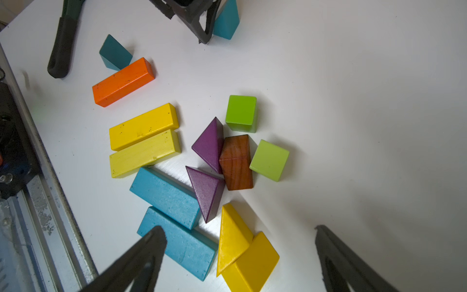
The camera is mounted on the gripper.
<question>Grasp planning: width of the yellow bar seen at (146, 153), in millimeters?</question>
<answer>Something like 31 mm.</answer>
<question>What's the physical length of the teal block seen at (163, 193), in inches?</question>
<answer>close to 3.6 in</answer>
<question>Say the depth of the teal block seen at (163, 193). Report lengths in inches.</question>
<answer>About 7.4 in.</answer>
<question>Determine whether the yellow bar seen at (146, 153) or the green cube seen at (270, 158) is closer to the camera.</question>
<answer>The green cube, it seems.</answer>
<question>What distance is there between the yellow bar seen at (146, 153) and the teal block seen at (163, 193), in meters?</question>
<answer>About 0.051 m, straight-line.</answer>
